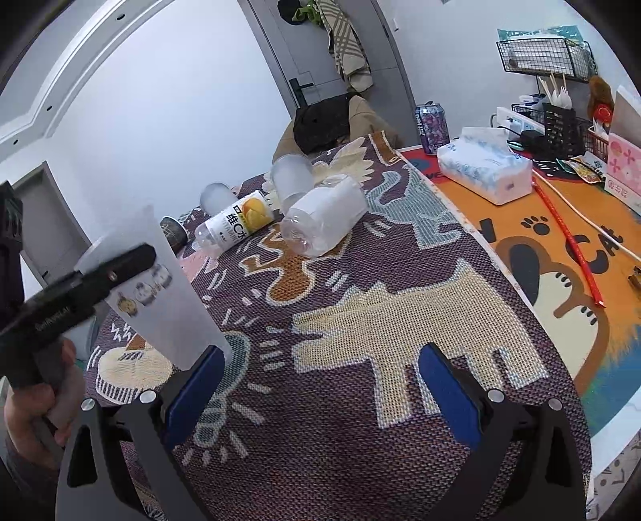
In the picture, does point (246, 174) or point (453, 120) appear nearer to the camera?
point (453, 120)

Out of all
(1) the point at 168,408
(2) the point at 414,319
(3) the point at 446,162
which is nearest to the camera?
(1) the point at 168,408

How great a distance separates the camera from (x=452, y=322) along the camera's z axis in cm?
16.6

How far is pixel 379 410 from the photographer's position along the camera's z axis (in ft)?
0.465

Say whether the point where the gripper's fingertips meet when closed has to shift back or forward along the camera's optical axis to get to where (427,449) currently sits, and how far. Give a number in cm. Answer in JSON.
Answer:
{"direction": "back", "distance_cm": 1.9}

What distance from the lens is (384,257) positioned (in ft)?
0.825

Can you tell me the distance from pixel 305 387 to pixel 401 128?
1880 millimetres

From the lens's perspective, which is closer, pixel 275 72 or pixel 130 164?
pixel 275 72

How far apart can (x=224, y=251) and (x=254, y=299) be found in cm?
16.0

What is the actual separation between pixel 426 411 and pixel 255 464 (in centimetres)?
12.5

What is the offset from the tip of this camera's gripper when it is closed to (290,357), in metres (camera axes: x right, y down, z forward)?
(-0.026, 0.033, 0.070)

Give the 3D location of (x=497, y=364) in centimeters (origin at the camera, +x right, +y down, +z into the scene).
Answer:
(12.1, 6.1, 12.8)

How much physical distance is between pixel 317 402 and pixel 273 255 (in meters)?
0.217

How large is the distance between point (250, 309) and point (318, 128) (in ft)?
2.990

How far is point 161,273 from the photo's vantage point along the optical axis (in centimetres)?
14.9

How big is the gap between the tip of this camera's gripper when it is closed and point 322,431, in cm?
7.1

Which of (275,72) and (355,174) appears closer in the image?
(355,174)

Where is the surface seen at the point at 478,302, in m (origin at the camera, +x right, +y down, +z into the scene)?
(0.126, 0.022, 0.166)

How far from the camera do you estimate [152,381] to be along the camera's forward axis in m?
0.227

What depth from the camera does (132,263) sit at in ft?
0.408

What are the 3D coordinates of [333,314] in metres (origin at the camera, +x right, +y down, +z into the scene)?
(0.012, 0.035, 0.218)

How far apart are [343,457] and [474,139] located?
403 mm

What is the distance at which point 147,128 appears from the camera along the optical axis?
135.6 centimetres

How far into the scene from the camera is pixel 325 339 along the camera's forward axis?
0.201 m

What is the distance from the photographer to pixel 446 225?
249 mm

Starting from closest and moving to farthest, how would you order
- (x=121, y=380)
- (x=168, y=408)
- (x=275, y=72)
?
(x=168, y=408) → (x=121, y=380) → (x=275, y=72)

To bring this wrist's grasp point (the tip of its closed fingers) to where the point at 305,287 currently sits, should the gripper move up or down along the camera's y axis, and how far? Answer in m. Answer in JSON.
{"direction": "up", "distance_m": 0.023}
